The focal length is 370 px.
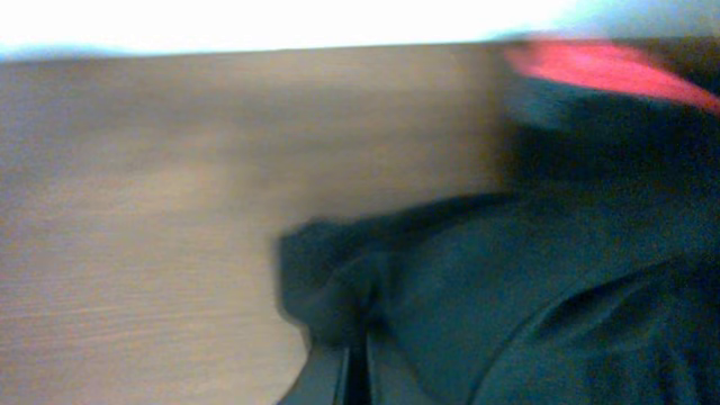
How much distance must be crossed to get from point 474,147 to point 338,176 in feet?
0.410

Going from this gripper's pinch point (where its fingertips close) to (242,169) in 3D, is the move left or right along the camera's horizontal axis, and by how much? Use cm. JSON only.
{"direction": "left", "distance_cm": 9.6}

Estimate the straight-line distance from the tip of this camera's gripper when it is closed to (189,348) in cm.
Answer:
22.9

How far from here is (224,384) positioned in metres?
0.268

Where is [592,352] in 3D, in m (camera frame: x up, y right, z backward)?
(-0.112, 0.174, -0.266)

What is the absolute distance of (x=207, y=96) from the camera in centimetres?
31.9

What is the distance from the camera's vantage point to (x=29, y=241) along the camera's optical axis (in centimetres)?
28.1

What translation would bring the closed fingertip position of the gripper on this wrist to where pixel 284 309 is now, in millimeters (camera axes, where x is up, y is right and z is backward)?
(-49, -56, -188)

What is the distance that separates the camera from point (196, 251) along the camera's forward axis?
288 mm

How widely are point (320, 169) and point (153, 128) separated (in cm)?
14.6

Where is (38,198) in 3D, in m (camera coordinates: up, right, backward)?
(0.002, -0.254, -0.289)

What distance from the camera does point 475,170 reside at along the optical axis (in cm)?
32.2

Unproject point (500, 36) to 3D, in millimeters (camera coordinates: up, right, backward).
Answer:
(162, 141, -356)

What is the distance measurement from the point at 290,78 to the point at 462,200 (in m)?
0.187

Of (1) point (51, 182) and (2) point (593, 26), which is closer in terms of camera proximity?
(1) point (51, 182)

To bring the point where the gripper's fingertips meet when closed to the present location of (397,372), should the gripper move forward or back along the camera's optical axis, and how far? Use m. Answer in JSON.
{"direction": "back", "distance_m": 0.032}

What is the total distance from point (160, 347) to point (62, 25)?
0.270 meters

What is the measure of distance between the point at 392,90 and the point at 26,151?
31.1 centimetres

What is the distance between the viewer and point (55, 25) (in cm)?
29.6

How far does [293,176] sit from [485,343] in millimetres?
197

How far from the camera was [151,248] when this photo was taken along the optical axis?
0.286 meters

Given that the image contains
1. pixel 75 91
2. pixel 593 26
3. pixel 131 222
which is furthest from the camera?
pixel 593 26

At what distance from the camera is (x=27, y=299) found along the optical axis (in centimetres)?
27.1

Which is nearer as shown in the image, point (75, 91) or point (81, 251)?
point (81, 251)

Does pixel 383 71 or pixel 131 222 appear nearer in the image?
pixel 131 222

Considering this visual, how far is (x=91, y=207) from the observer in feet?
0.951

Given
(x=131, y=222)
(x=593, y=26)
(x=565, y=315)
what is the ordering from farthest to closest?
(x=593, y=26), (x=131, y=222), (x=565, y=315)
